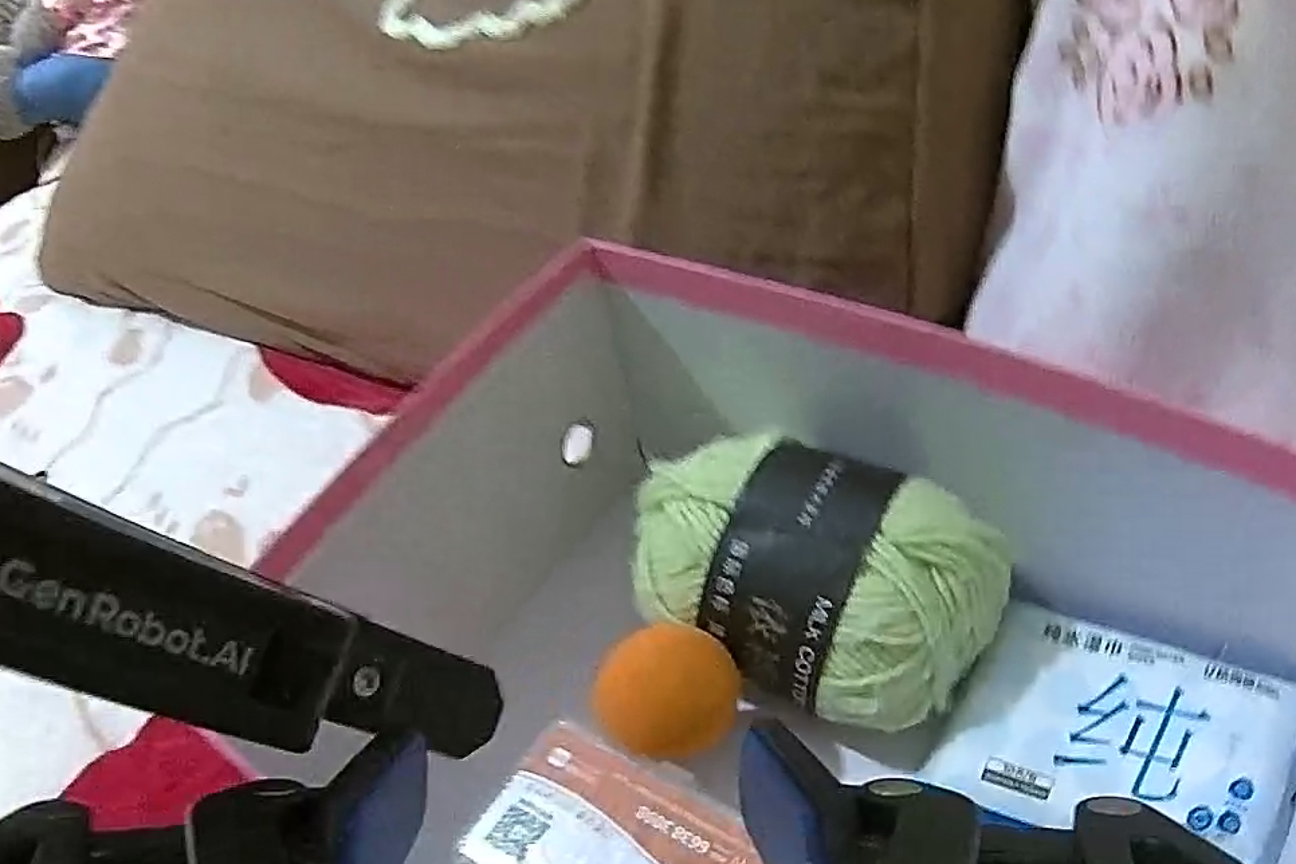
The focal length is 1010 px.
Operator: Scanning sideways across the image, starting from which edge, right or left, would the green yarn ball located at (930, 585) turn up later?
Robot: left
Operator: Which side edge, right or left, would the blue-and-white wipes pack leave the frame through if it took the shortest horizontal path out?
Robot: right
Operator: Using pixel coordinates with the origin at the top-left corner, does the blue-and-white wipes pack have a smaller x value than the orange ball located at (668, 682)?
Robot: no
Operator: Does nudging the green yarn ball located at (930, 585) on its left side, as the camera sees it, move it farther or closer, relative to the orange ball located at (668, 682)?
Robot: farther
